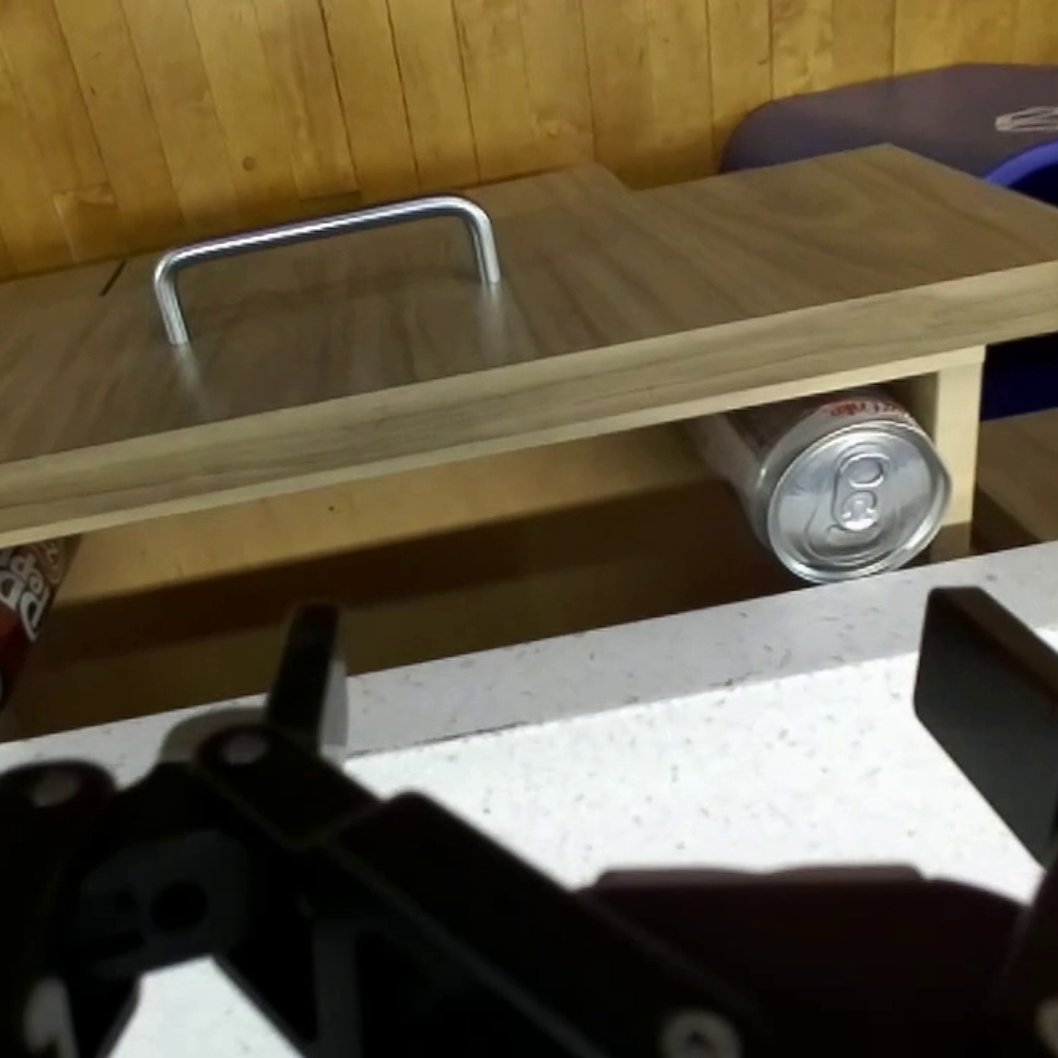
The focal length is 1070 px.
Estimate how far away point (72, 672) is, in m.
0.438
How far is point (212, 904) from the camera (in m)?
0.109
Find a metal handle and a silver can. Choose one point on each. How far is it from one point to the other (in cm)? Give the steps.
Metal handle: at (444, 203), depth: about 32.8 cm
Silver can: at (829, 465), depth: about 30.6 cm
Difference across the image: about 13.6 cm
Depth difference = 32.8 - 30.6 = 2.2 cm
Total distance = sqrt(difference across the image^2 + depth difference^2) = sqrt(13.6^2 + 2.2^2) = 13.8 cm
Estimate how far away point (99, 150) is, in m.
0.997
